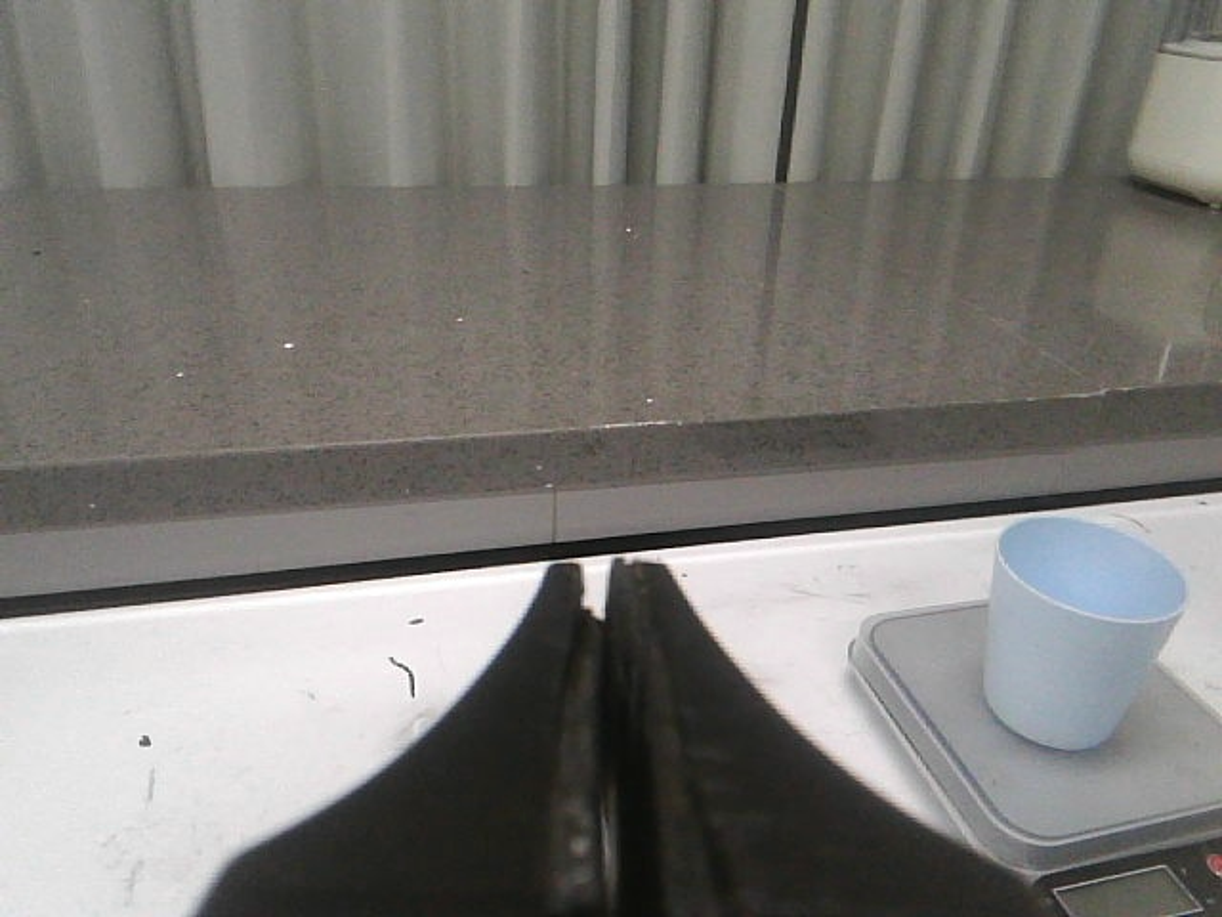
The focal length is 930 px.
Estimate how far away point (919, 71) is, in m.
1.20
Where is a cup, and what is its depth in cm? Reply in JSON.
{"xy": [1079, 633], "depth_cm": 37.8}
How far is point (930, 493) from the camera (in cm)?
65.2
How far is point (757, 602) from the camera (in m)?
0.57
